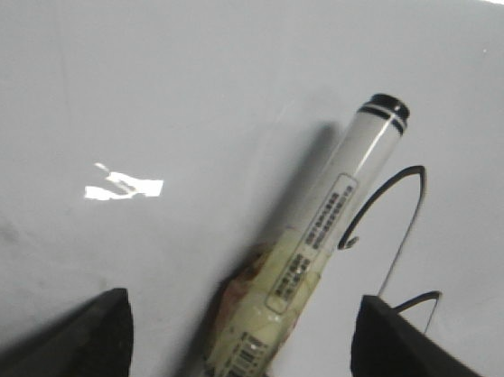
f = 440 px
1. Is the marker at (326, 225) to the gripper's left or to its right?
right
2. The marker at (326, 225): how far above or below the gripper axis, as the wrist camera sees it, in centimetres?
2.2 cm up
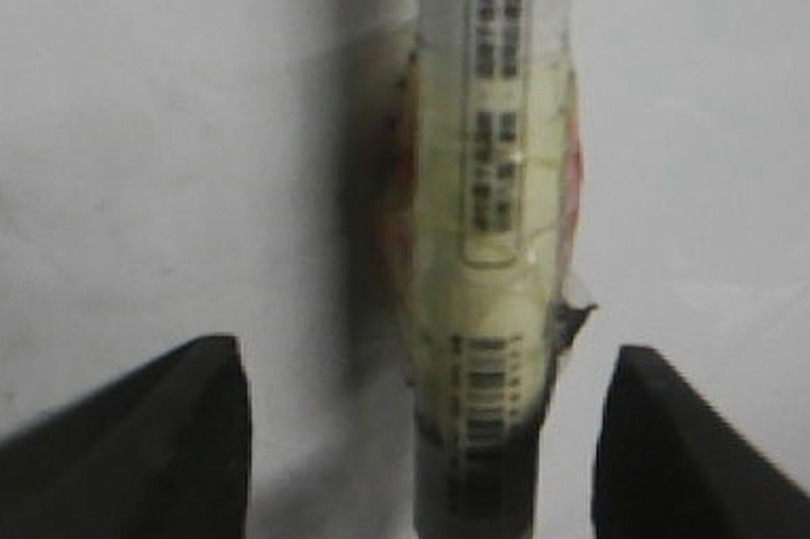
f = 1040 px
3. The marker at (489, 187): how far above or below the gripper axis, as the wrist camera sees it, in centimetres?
3.3 cm up
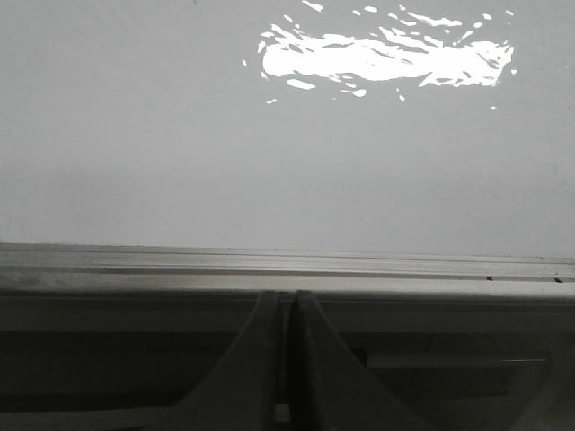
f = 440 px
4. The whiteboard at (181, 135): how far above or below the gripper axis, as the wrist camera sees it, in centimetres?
3.0 cm up
